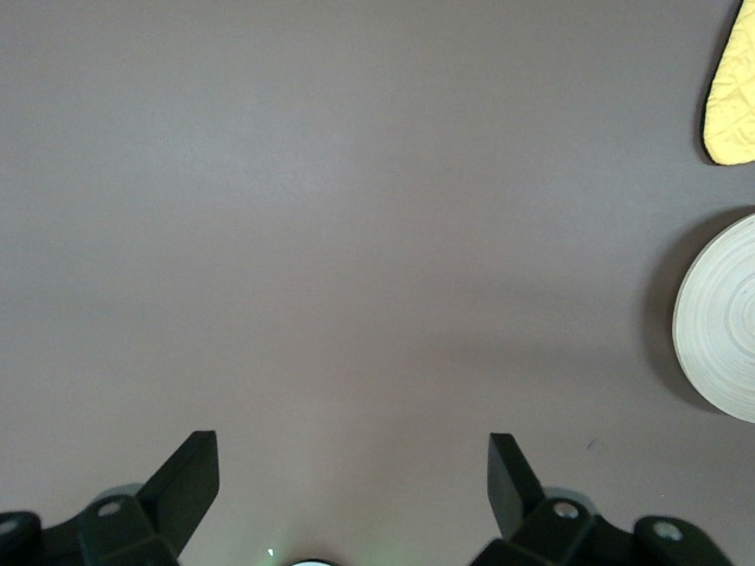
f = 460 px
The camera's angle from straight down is 9 degrees.
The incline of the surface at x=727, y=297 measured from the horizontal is 11 degrees.
